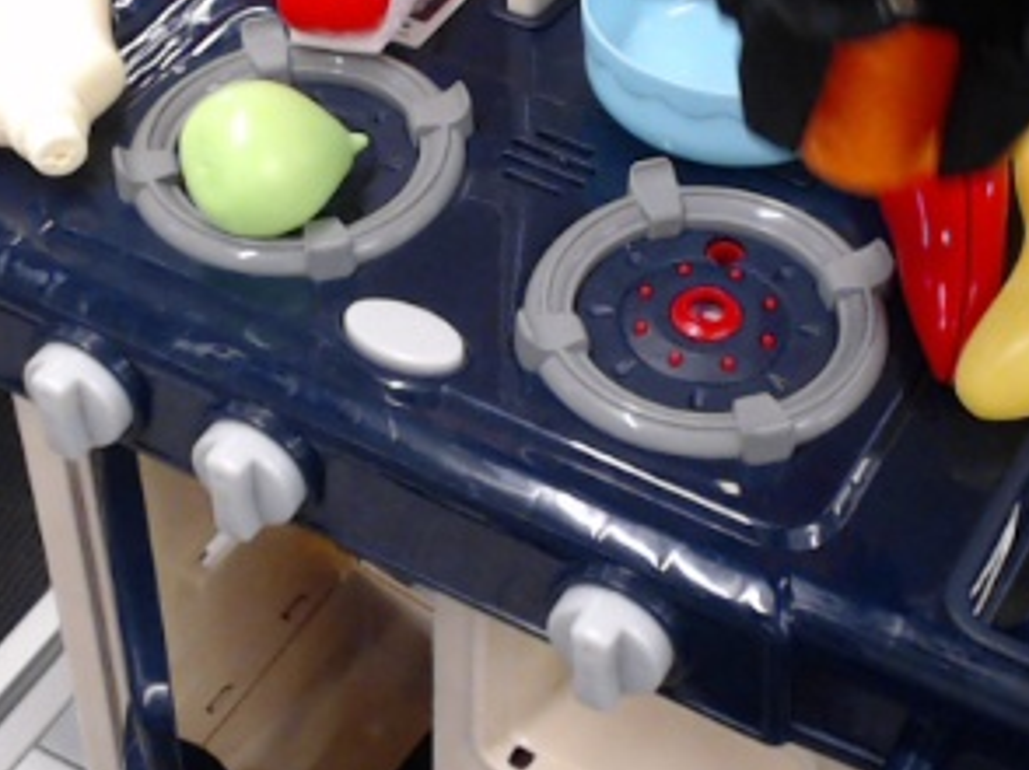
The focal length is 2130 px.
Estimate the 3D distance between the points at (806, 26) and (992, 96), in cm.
3.8
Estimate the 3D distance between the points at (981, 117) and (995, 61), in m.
0.012
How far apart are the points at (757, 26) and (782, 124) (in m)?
0.034
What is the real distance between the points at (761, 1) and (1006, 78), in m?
0.046
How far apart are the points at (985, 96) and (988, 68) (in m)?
0.005
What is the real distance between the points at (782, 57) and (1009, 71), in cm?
4.0
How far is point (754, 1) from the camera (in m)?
0.373
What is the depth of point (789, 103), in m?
0.399
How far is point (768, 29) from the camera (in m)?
0.377
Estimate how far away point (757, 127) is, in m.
0.409
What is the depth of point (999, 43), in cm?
37.8
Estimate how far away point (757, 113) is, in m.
0.404
